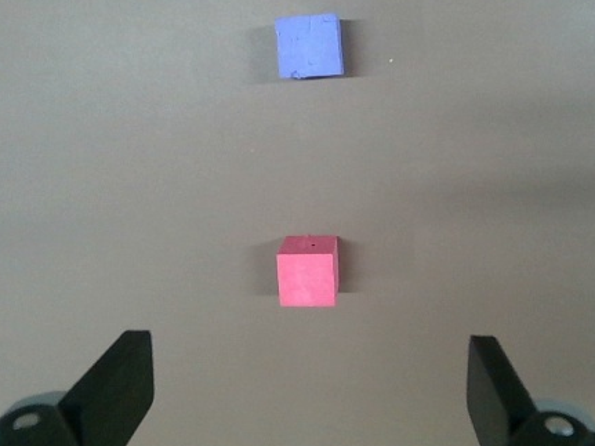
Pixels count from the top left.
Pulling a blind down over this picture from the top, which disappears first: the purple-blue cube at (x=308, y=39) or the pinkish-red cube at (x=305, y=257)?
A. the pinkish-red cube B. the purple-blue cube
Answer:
B. the purple-blue cube
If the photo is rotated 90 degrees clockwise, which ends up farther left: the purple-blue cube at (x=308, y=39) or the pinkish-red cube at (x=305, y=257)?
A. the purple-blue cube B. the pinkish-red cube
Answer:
B. the pinkish-red cube
